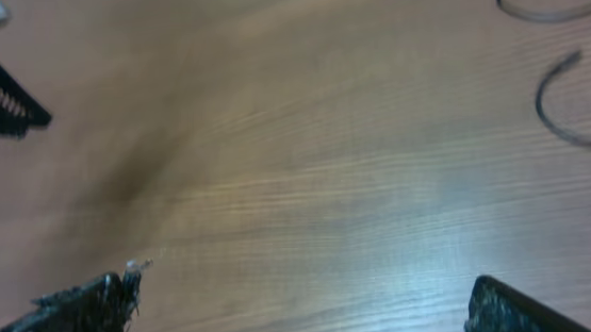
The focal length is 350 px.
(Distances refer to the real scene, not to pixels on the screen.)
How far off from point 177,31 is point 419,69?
0.514m

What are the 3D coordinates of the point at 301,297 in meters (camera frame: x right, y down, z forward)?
(0.007, 0.142, 0.372)

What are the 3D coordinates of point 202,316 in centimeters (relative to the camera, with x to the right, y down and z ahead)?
(-10.8, 17.7, 40.6)

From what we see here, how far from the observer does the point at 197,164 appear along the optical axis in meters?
0.525

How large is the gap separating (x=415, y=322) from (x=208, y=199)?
1.000 ft

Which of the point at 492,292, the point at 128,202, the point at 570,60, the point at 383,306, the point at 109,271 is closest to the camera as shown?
the point at 492,292

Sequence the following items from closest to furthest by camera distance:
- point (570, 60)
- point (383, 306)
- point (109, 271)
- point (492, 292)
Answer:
point (492, 292), point (383, 306), point (570, 60), point (109, 271)

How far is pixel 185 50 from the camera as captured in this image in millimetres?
687

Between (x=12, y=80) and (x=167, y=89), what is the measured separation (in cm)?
35.3

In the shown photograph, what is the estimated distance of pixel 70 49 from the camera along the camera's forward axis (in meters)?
0.782

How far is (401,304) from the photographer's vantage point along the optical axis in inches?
13.00

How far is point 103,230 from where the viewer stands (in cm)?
53.7

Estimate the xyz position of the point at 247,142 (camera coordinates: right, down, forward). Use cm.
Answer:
(-6.9, -3.5, 50.7)

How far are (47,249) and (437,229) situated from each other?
0.597 metres

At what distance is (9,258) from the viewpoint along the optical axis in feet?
1.957

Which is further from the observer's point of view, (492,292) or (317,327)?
(317,327)

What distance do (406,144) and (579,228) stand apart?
0.182 meters

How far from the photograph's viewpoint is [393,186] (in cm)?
38.9

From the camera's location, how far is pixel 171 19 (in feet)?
2.297

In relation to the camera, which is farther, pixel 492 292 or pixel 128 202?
pixel 128 202

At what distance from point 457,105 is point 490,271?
193mm

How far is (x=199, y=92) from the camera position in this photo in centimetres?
60.7

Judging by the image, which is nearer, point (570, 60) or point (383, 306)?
point (383, 306)
